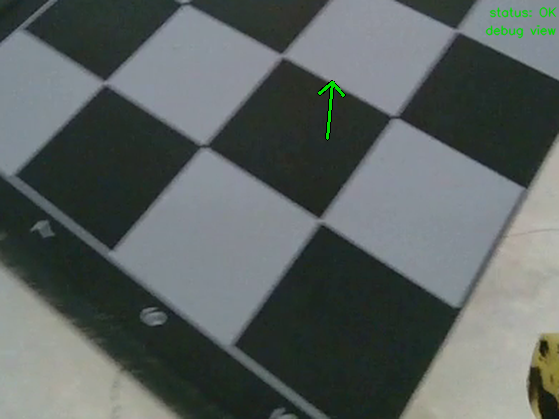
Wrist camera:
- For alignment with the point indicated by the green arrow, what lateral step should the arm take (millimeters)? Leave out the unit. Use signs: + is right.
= 26
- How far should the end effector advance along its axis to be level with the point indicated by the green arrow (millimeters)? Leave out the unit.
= 97
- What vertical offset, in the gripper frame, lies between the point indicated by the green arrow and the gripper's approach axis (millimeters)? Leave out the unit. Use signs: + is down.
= -16
